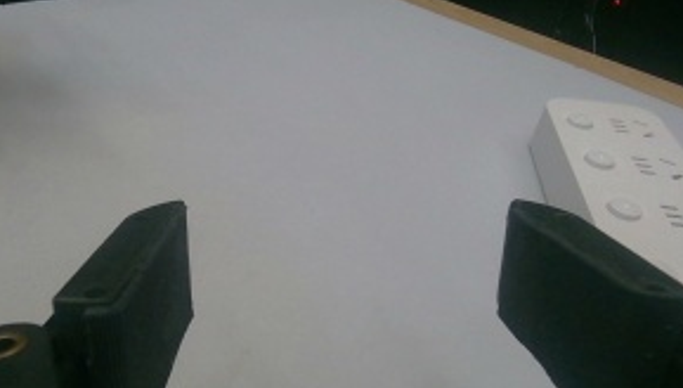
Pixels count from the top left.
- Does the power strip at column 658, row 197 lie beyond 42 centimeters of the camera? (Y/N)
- N
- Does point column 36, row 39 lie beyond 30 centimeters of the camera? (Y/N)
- Y
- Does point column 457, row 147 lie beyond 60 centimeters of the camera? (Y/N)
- N
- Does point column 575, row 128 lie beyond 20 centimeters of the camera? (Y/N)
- Y
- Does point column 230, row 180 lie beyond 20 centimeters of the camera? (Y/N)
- Y
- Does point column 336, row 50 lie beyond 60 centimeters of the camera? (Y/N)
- N
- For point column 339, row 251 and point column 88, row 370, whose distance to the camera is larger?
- That's point column 339, row 251.
